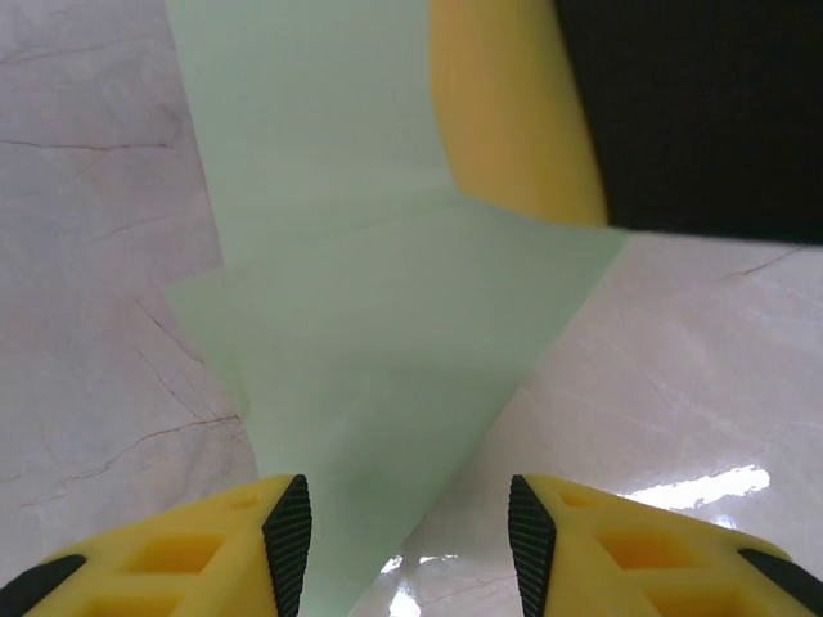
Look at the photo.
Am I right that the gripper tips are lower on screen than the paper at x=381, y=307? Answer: yes
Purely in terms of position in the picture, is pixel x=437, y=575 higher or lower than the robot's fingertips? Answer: lower
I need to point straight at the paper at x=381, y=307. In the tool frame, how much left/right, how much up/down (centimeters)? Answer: left 0.6, up 2.1
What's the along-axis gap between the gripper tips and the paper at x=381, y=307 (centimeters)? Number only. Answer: 3.9
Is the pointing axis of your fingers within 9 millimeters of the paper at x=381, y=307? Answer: no
